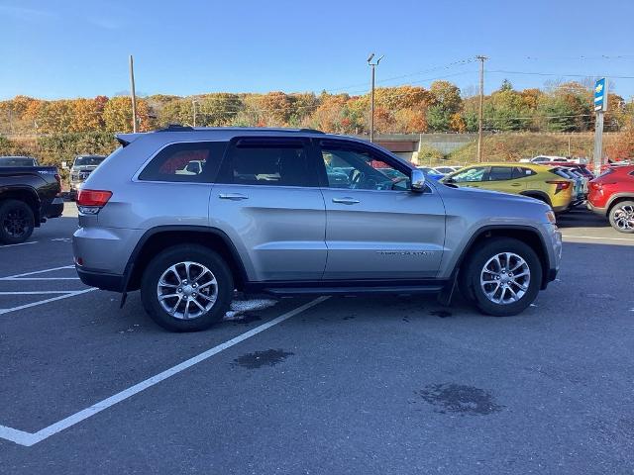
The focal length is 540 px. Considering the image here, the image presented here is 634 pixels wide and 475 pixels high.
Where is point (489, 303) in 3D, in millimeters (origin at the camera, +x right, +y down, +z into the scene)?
(1799, 686, 5617)

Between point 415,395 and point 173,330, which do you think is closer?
point 415,395

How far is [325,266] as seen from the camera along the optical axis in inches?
205

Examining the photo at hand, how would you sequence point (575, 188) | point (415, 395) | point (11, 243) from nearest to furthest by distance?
point (415, 395), point (11, 243), point (575, 188)

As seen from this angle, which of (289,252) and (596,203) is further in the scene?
(596,203)

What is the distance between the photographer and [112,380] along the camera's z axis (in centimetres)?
408

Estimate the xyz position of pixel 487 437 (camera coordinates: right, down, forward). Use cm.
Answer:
(102, 120, 322)

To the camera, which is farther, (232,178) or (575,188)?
(575,188)

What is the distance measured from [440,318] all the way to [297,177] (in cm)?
210

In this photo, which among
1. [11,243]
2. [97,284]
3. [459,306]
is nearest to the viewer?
[97,284]

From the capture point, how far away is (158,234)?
5008mm

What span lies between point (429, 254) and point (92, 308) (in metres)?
3.80

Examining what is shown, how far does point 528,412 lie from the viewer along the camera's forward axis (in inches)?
140

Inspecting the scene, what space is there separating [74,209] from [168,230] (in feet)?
54.4

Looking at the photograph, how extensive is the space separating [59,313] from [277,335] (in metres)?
2.61

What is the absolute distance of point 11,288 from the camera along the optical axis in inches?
282

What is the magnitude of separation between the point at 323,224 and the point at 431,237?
43.5 inches

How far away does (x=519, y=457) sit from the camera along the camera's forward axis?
3008mm

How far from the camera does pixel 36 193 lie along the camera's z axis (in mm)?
11320

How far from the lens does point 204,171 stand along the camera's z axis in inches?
201

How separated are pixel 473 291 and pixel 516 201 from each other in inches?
41.4

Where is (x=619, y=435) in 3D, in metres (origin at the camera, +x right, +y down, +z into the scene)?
(1.81, 1.19, 3.22)

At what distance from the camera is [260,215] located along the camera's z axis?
16.6 feet
